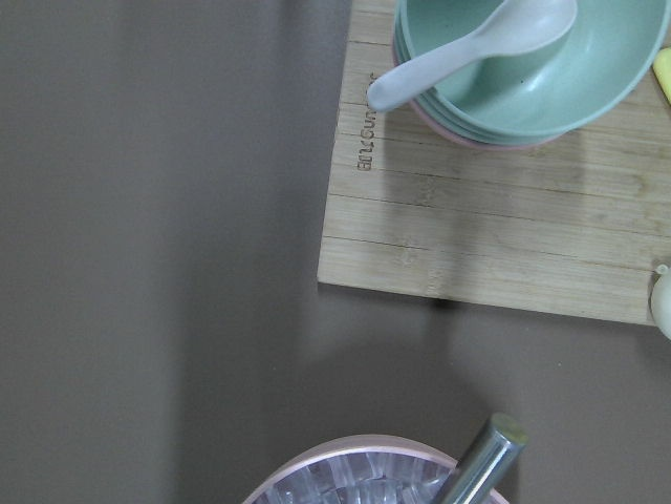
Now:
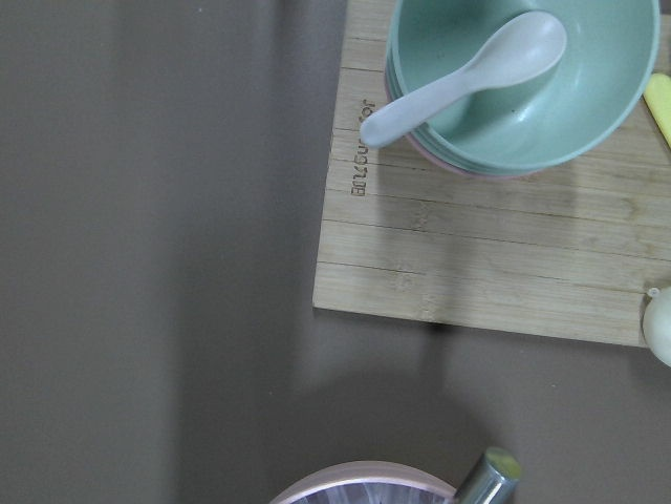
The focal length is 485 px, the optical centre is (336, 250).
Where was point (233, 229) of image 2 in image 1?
[238, 203]
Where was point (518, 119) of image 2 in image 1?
[527, 89]
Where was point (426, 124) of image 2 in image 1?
[434, 89]
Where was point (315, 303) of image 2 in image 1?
[319, 278]
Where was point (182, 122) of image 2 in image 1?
[188, 95]
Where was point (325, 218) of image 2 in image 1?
[331, 193]
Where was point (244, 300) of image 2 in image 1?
[249, 275]
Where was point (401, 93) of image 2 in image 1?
[409, 58]
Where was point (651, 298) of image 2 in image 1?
[660, 276]
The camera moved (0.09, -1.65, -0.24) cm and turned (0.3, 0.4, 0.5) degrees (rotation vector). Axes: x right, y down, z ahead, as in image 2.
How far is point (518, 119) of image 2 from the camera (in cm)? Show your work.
In image 1: (527, 89)
Lens distortion: small
Corrected for the turn = (527, 89) rotated by (-0.3, -0.4, -0.5) degrees = (521, 91)
Disparity in y = 91 - 119 = -28 px
Pixels from centre = 91 - 250 = -159 px
Depth = (focal length · move down - pixels from centre · move ahead) / disparity = (485 · (-1.65) - (-159) · (-0.24)) / (-28) = (-800.25 - 38.16) / (-28) = -838.41 / (-28) = 29.9 cm
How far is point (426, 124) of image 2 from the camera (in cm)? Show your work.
In image 1: (434, 89)
Lens distortion: small
Corrected for the turn = (434, 89) rotated by (-0.3, -0.4, -0.5) degrees = (429, 91)
Disparity in y = 91 - 124 = -33 px
Pixels from centre = 91 - 250 = -159 px
Depth = (focal length · move down - pixels from centre · move ahead) / disparity = (485 · (-1.65) - (-159) · (-0.24)) / (-33) = (-800.25 - 38.16) / (-33) = -838.41 / (-33) = 25.4 cm
